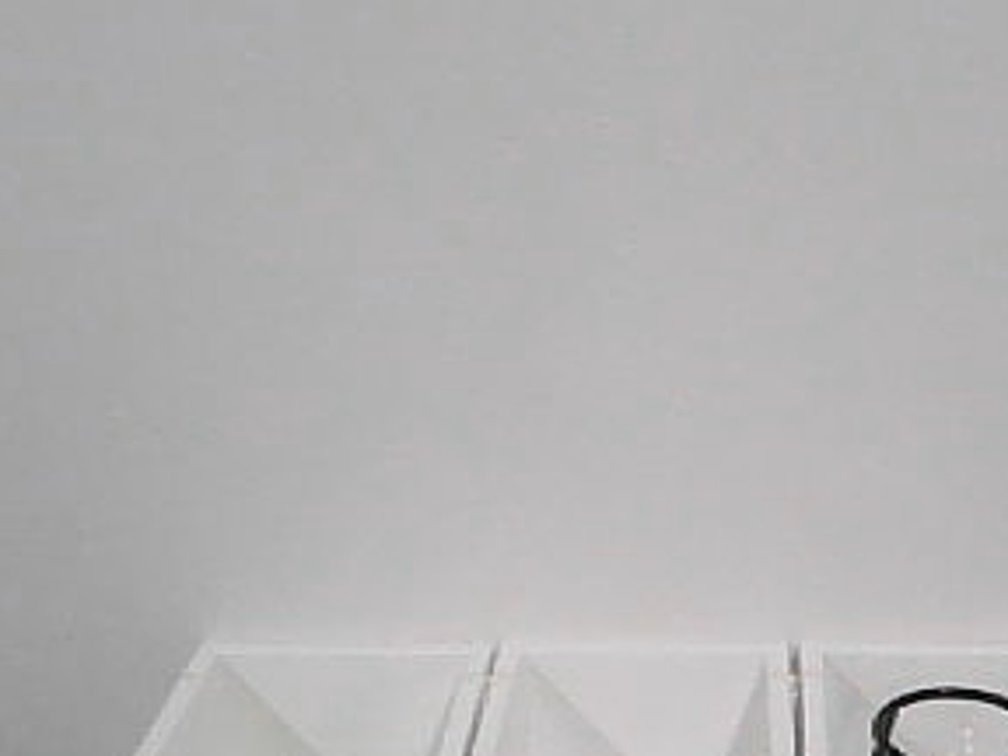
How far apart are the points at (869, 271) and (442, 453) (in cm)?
23.3
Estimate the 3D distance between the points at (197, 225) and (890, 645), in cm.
40.6
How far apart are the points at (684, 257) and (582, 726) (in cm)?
25.6
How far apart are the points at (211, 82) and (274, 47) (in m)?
0.036
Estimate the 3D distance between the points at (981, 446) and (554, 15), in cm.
29.3
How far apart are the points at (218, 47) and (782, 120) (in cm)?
26.2
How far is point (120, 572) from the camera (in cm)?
89.9
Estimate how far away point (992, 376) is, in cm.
85.5
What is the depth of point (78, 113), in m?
0.810
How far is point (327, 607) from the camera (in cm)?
90.5
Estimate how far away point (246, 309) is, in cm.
83.9
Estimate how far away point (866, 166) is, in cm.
81.5
